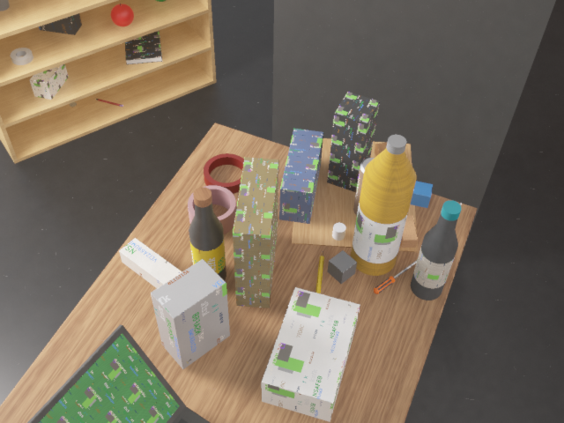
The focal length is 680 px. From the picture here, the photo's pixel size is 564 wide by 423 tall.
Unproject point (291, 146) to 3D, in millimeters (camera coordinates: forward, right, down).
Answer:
(1385, 19, -132)

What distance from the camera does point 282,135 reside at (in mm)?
2023

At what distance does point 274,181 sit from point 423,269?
309 millimetres

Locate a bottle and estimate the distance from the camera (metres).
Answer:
(207,233), 1.160 metres

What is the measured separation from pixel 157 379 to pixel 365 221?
0.440m

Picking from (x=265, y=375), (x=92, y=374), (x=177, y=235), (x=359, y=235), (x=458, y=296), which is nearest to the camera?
(x=92, y=374)

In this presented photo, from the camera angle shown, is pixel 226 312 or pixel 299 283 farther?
pixel 299 283

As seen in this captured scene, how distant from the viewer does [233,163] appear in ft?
4.841

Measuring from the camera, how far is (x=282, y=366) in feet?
3.590

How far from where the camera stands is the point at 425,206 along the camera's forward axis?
140.8 cm

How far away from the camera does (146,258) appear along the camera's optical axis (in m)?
1.270

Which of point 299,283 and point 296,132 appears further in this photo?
point 296,132

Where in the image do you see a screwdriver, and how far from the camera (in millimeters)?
(390,280), 1278 millimeters

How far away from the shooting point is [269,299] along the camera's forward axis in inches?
48.20

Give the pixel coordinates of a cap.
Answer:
(338, 231)

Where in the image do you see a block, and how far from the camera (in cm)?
(342, 267), 126.5 cm

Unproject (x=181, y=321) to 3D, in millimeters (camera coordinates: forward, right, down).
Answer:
(1061, -156, 171)

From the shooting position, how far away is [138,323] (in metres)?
1.221

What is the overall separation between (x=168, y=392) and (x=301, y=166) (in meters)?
0.509

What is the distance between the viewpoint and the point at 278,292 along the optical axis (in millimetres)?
1272

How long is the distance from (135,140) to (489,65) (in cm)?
130.8
